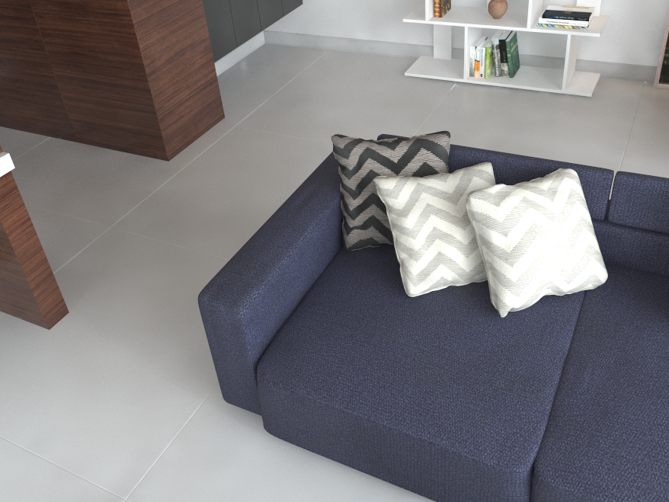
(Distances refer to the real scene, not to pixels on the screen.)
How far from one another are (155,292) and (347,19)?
105 inches

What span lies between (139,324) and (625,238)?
1.80 metres

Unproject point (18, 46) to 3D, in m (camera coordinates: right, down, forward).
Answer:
(-1.79, -1.16, 3.70)

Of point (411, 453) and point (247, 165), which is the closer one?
point (411, 453)

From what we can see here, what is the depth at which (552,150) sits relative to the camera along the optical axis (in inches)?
135

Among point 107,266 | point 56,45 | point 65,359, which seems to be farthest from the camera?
point 56,45

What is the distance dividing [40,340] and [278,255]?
3.79 feet

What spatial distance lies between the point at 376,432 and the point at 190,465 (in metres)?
0.65

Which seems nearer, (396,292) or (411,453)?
(411,453)

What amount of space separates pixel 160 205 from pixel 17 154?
121 cm

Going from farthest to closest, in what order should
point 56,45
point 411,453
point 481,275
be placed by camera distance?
point 56,45 → point 481,275 → point 411,453

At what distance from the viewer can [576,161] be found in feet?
10.9

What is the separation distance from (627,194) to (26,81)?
3.34 metres

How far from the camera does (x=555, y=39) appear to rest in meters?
4.04

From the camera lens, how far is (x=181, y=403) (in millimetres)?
2344

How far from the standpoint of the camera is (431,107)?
393cm

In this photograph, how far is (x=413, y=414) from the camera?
73.0 inches

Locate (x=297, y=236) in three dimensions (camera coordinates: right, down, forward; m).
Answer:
(-0.12, -0.05, 2.19)

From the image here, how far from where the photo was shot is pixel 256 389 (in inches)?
84.5

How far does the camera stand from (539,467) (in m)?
1.72

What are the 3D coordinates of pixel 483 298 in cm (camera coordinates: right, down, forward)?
(47, 15, 216)

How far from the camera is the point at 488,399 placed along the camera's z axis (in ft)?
6.12

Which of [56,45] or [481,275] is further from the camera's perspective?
[56,45]
